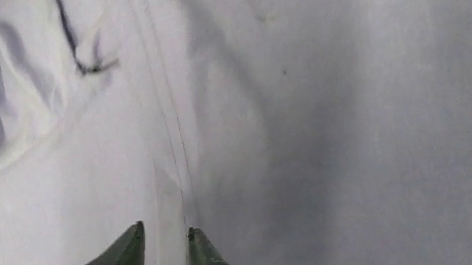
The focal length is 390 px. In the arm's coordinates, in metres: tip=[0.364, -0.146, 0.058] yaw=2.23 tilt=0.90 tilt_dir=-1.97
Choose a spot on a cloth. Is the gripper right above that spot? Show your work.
Cloth: at (294, 104)
Where the gripper would land: (217, 219)
Offset right in the image ≈ 0.034 m
Offset up in the image ≈ 0.052 m
Image right, in the arm's axes = (cos(yaw), sin(yaw)) = (cos(2.23), sin(2.23)) = (-0.612, 0.790)
Image up, in the arm's axes = (-sin(yaw), cos(yaw)) = (-0.790, -0.612)
Move = offset right × image right + offset up × image up = 0.034 × (-0.612, 0.790) + 0.052 × (-0.790, -0.612) = (-0.062, -0.005) m
Goal = tip + move = (0.364, -0.146) + (-0.062, -0.005) = (0.302, -0.151) m
Distance to move = √((-0.062)² + (-0.005)²) = 0.062 m
Lined up (within 0.02 m)? 0.062 ≥ 0.02, so no
